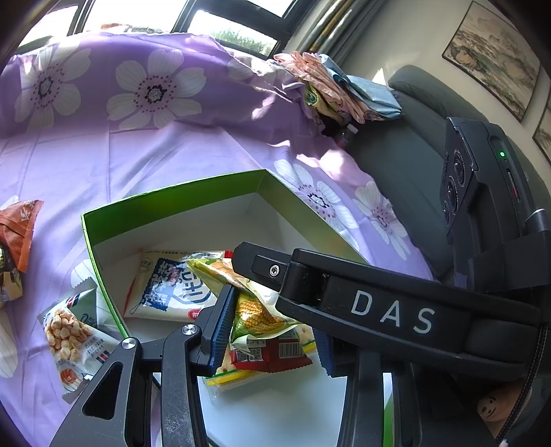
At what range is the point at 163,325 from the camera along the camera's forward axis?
14.2 centimetres

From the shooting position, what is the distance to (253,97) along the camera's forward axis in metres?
0.45

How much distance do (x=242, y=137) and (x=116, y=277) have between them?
0.39 m

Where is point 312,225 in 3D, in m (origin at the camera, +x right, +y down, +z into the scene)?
(0.041, -0.011, 0.223)

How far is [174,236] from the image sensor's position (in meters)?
0.20

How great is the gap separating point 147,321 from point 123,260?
0.06 metres

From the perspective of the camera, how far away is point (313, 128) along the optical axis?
0.64 metres

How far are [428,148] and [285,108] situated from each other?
57.0cm

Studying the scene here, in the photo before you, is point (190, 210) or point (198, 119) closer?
point (190, 210)

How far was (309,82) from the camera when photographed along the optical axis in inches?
20.62

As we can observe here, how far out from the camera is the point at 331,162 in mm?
636

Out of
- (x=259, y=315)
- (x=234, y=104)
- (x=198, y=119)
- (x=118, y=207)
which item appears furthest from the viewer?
(x=234, y=104)

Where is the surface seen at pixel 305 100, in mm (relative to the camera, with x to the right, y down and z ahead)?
(98, -412, 553)

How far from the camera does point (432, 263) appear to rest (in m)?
0.56

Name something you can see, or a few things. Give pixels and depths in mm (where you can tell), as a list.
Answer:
- red packet [272,354]: 138 mm
- white-and-blue packet [172,292]: 147 mm
- grey sofa [406,165]: 588 mm
- puffed-ball snack packet [72,337]
- green-walled box [179,196]: 171 mm

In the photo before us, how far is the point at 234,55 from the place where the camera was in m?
0.38

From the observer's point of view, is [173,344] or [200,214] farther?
[200,214]
